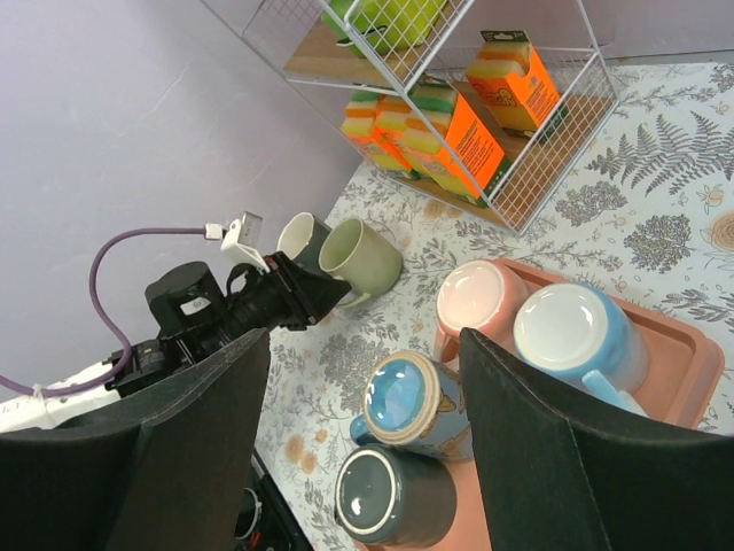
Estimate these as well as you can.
[request] If this shot were displayed mirrored, like a selfie preview, is the pale green mug located at (356, 255) on the right or left of the pink mug located at (483, 295)?
[reply] Right
[request] If the pink mug located at (483, 295)'s image x-coordinate (increasing rightward) were mistakenly reported using the pale green mug located at (356, 255)'s, would the value be too small or too large?
[reply] Too small
